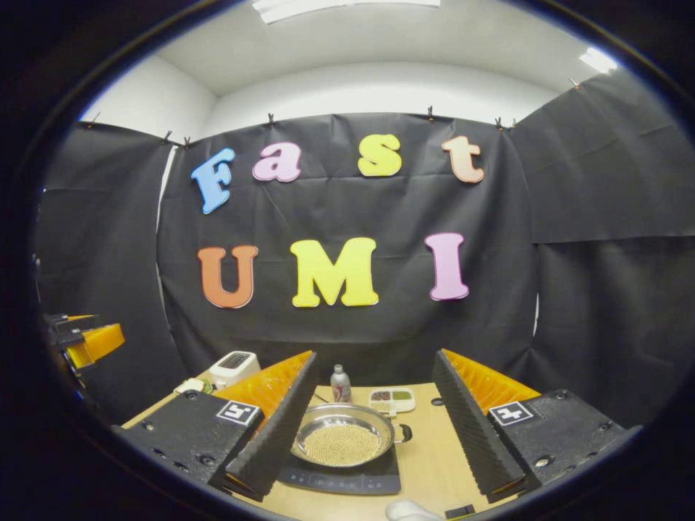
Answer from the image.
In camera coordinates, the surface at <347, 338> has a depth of 93.7 cm.
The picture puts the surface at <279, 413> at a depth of 7.5 cm.
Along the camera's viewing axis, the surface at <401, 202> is 99.7 cm out.
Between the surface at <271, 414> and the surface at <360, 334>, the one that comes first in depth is the surface at <271, 414>.
